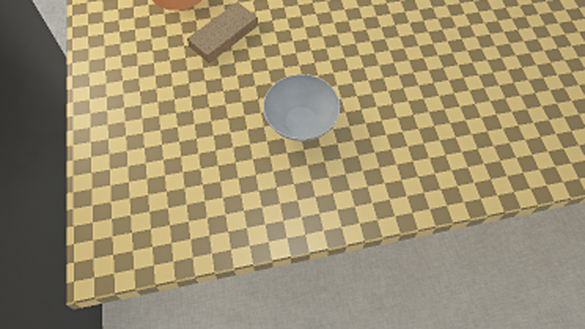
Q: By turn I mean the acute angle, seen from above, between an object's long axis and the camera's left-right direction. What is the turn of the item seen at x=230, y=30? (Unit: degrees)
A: 46°.
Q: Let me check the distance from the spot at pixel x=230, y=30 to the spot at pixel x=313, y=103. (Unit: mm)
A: 189 mm.
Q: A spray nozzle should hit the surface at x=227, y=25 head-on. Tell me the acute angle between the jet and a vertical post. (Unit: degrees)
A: 1°.
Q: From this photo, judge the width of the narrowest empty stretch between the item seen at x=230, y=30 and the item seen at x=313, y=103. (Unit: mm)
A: 130 mm.
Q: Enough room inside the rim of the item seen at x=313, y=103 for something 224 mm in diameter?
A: No.
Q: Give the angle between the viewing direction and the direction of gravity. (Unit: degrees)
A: 26°.
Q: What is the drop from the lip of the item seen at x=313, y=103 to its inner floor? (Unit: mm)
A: 43 mm.
